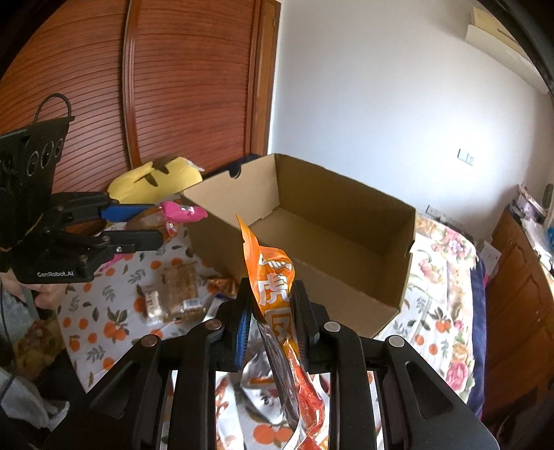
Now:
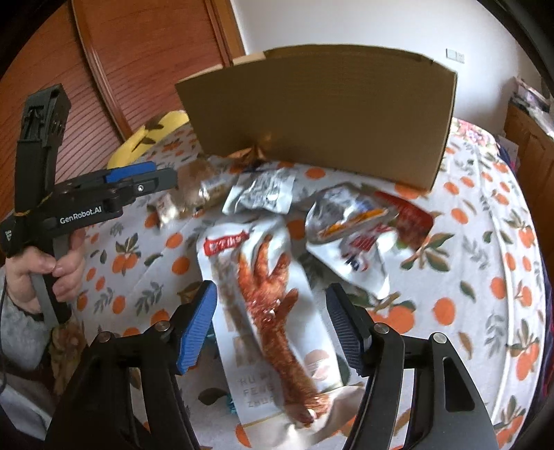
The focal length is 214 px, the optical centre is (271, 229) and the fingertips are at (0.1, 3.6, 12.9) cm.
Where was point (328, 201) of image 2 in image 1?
[263, 355]
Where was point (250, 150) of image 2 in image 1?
[227, 281]
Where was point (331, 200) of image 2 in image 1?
[266, 357]
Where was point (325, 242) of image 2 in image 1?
[252, 388]
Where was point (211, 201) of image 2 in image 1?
[188, 317]
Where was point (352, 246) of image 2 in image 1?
[268, 391]
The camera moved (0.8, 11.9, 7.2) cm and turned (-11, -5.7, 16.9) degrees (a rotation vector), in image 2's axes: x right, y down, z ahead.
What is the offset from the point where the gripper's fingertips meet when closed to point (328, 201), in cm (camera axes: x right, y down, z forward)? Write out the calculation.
Match in image 1: (263, 355)
Lens distortion: too large to triangulate
Depth by eye ≈ 15.8 cm
Right of the camera = (x − centre x) × depth / focal length = (328 − 271) × 15.8 / 214 = 4.2 cm
Down from the camera = (y − centre y) × depth / focal length = (201 − 229) × 15.8 / 214 = -2.1 cm
From the fingertips = (right, down, depth) − fingertips = (4.2, -2.1, 15.8) − (0.1, 3.6, 12.9) = (4.1, -5.7, 2.9) cm
Would closing now pinch that exact spot? no
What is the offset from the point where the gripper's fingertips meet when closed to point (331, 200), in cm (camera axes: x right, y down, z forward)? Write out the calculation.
Match in image 1: (266, 357)
Lens distortion: too large to triangulate
Depth by eye ≈ 15.7 cm
Right of the camera ≈ 4.6 cm
Down from the camera ≈ -2.2 cm
From the fingertips = (right, down, depth) − fingertips = (4.6, -2.2, 15.7) − (0.1, 3.6, 12.9) = (4.5, -5.8, 2.8) cm
Would closing now pinch that exact spot? no
